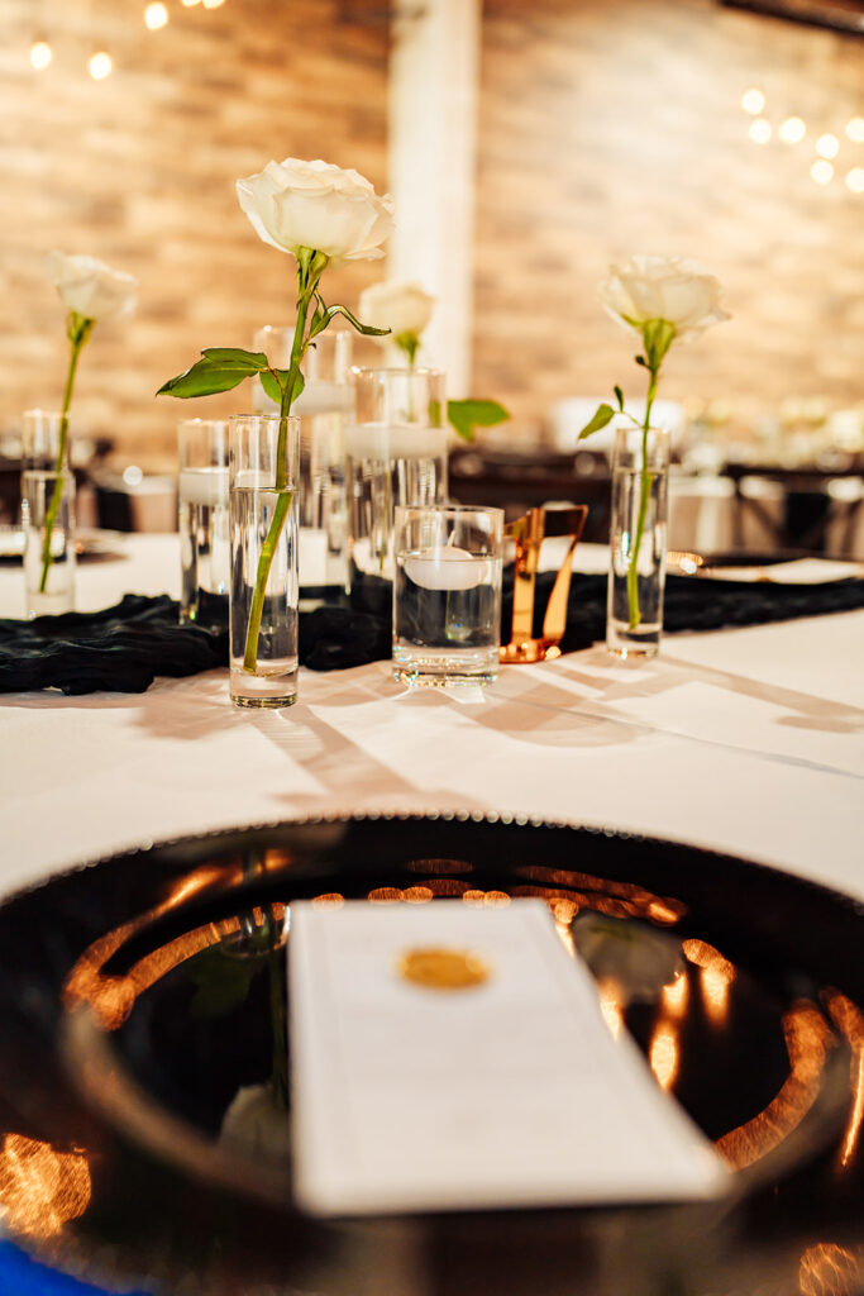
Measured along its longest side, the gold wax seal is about 2.6 cm.
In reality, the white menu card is 8.9 cm wide.
